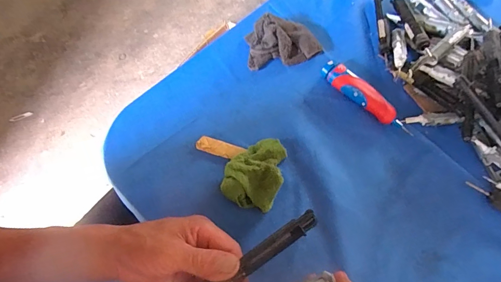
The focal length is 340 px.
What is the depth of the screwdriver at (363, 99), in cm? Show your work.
Edges: (323, 68), (404, 128)
Physical size parallel to the image plane ≈ 14.8 cm
Size in the image = sqrt((404 - 323)^2 + (128 - 68)^2) = 101 px
Depth = focal length * physical size / size in the image = 340 * 14.8 / 101 = 49.8 cm
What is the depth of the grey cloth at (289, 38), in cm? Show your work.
Edges: (246, 41), (319, 41)
Physical size parallel to the image plane ≈ 11.6 cm
Size in the image = 319 - 246 = 73 px
Depth = focal length * physical size / size in the image = 340 * 11.6 / 73 = 54.0 cm
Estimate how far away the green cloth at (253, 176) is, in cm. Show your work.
Edges: (263, 139), (263, 213)
Physical size parallel to the image plane ≈ 9.7 cm
Size in the image = 213 - 139 = 74 px
Depth = focal length * physical size / size in the image = 340 * 9.7 / 74 = 44.6 cm
